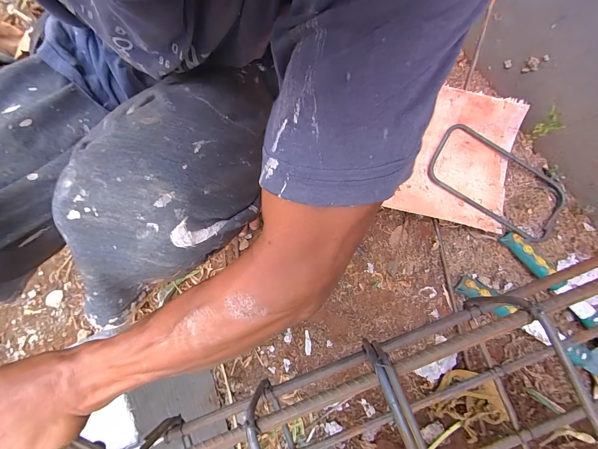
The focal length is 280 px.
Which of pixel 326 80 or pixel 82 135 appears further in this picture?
pixel 82 135

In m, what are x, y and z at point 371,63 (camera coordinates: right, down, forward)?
(0.032, -0.072, 0.123)

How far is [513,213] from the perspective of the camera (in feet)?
1.620

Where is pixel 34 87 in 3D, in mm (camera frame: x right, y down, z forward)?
(-327, -169, 342)

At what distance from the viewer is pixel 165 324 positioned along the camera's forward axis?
214 millimetres

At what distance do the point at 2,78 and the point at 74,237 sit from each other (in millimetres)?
318

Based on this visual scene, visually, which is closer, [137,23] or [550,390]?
[137,23]

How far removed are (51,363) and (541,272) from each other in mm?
656

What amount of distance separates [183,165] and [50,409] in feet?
0.750

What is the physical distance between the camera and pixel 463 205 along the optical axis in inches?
18.65

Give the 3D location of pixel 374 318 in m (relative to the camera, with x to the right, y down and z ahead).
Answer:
(0.136, 0.170, 0.504)

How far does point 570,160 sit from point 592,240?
0.731ft

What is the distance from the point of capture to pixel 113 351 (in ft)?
0.741

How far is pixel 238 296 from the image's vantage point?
0.599ft

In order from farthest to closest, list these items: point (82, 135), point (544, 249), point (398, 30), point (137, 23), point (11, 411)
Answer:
point (544, 249), point (82, 135), point (11, 411), point (137, 23), point (398, 30)

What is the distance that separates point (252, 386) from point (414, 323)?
32.1cm

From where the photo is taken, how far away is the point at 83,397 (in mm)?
234

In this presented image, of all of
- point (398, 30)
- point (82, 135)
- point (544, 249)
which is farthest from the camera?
point (544, 249)

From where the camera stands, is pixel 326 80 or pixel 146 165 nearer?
pixel 326 80

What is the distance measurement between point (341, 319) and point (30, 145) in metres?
0.519

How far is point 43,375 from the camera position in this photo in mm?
229

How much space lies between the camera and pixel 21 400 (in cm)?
21.8

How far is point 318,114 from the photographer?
0.137 m
